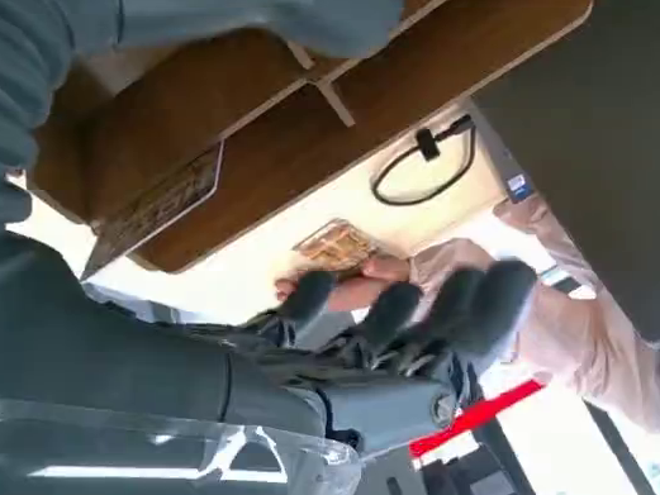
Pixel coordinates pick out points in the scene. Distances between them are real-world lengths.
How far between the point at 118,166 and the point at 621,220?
0.663 feet

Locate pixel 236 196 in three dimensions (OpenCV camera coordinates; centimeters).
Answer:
(-3.5, -1.9, 21.5)

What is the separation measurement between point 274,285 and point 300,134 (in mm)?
349

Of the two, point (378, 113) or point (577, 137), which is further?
point (577, 137)

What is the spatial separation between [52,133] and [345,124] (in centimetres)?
10.9

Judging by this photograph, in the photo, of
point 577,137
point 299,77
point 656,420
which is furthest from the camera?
point 656,420

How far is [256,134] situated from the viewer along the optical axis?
0.221 metres

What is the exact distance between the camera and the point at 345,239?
51.6 centimetres

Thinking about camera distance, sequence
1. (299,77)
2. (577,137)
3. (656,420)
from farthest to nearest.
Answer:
(656,420) > (577,137) > (299,77)

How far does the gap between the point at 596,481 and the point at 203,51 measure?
3118 mm

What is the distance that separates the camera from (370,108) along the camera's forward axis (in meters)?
0.200

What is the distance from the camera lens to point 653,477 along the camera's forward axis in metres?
2.578

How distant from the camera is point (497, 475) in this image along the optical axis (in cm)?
101.4

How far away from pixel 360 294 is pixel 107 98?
1.222ft

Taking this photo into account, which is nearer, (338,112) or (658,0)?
(338,112)

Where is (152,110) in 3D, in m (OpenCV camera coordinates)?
(-0.065, -0.051, 0.213)

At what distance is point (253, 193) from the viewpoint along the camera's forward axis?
0.212 m

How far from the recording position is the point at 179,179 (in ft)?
0.630

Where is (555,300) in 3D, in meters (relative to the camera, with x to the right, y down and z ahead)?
(0.300, 0.071, 0.698)

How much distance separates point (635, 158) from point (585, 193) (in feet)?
0.090

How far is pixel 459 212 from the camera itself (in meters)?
0.562

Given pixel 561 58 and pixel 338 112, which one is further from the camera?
pixel 561 58

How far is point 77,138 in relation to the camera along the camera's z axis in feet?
0.750
